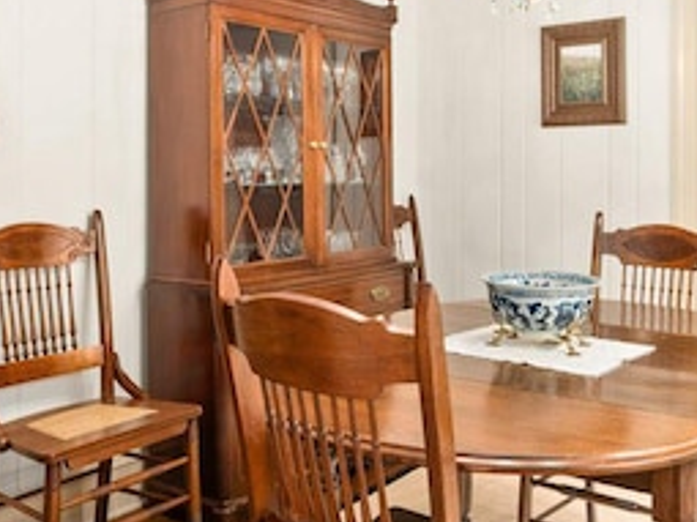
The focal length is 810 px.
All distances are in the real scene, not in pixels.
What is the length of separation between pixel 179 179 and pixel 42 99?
0.47m

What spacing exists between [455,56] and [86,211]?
1925 mm

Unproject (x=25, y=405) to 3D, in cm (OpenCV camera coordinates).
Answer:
(-96, 43, 271)

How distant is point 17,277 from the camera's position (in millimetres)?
2609

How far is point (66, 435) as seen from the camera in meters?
2.31

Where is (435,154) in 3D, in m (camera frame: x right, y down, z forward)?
(0.45, -0.54, 4.01)

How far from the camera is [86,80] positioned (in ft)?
9.04

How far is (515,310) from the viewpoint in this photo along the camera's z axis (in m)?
1.84

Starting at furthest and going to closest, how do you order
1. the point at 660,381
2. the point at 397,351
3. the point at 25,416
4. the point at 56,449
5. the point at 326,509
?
the point at 25,416 > the point at 56,449 > the point at 660,381 > the point at 326,509 > the point at 397,351

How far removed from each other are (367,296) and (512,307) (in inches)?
52.8

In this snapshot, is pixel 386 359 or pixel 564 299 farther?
pixel 564 299

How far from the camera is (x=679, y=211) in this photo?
318cm

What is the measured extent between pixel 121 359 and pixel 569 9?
7.53 feet

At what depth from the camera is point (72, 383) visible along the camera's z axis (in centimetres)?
283

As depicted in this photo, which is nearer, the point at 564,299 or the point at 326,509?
the point at 326,509

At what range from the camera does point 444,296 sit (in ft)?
13.3

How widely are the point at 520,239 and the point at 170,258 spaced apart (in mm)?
1638

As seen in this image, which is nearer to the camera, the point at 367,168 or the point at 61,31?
the point at 61,31

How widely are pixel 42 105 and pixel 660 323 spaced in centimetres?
196

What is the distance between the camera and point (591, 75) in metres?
3.39

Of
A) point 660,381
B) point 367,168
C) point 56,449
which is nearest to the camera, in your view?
point 660,381

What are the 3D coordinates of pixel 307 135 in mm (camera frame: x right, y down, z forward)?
(-135, -471, 3034)

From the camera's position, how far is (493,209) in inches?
150
